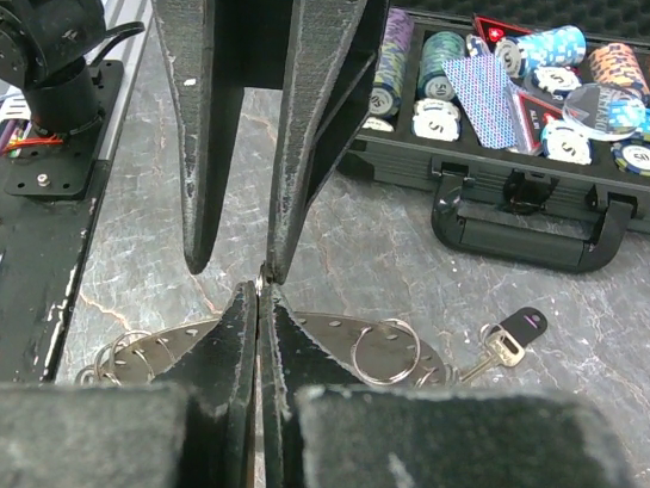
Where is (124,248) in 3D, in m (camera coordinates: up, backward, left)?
(-0.004, -0.400, 0.162)

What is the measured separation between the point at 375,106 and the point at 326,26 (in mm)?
334

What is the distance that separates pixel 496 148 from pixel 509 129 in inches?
1.01

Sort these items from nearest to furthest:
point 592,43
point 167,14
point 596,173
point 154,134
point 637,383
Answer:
point 167,14, point 637,383, point 596,173, point 154,134, point 592,43

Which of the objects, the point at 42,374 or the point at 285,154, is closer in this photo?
the point at 285,154

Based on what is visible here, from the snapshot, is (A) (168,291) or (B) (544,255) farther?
(B) (544,255)

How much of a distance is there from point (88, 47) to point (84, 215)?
0.14 m

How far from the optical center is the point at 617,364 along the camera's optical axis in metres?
0.38

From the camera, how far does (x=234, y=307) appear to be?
0.394 ft

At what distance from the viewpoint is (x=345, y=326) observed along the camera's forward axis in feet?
1.22

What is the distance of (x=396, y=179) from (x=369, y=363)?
16.2 centimetres

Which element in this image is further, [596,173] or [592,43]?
[592,43]

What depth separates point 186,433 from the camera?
3.5 centimetres

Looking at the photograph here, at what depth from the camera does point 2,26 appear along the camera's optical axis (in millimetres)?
351

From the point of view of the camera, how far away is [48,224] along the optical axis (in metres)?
0.41

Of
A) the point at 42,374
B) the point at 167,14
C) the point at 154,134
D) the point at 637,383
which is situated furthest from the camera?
the point at 154,134

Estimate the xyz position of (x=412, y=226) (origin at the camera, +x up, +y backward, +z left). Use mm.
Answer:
(15, -440, -71)

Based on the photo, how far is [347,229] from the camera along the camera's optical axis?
0.43 m

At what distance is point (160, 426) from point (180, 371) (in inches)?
2.10

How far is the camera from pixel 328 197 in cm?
45.2

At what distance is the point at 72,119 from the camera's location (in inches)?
17.55

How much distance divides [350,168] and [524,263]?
0.16 metres

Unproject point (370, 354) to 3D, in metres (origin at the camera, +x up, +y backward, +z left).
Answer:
(-0.076, -0.360, -0.030)
